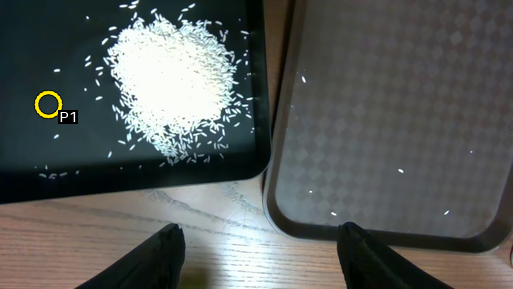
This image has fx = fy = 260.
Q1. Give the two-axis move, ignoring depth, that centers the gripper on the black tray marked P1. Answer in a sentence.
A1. To center the black tray marked P1 on the tool axis, the gripper moves 19.0 cm left and 0.2 cm up.

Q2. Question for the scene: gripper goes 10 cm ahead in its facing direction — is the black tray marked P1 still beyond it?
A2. yes

